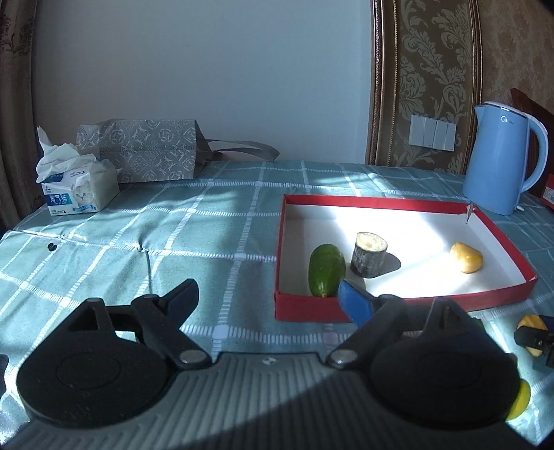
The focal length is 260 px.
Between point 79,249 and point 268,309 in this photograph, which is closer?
point 268,309

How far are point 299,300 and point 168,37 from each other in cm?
79.9

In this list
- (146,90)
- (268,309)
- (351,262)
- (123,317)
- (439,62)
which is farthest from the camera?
(146,90)

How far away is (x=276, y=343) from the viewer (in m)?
0.185

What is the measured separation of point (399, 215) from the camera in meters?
0.339

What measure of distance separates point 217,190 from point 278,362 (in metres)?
0.407

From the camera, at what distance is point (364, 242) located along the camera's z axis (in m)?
0.242

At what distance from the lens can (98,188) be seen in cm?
36.7

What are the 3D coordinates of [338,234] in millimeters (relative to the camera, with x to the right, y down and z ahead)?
(87, 19, 314)

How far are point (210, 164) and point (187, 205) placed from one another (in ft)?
0.678

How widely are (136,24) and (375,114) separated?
784 mm

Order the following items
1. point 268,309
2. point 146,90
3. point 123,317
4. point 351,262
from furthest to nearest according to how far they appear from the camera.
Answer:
point 146,90 > point 351,262 > point 268,309 > point 123,317

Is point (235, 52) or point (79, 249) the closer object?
point (79, 249)

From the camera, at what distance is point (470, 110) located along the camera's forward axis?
1.888ft

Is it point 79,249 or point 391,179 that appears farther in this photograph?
point 391,179

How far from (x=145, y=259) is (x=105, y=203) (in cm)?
20.9

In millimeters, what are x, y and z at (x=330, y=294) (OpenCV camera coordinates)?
(46, 57, 185)

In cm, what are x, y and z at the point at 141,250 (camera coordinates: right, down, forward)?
(-15.5, 3.8, 28.4)

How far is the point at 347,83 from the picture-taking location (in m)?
0.611

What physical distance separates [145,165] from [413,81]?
0.709m

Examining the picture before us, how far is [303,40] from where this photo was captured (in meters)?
0.573

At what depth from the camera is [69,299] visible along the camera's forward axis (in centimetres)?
20.3

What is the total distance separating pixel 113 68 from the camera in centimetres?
62.8
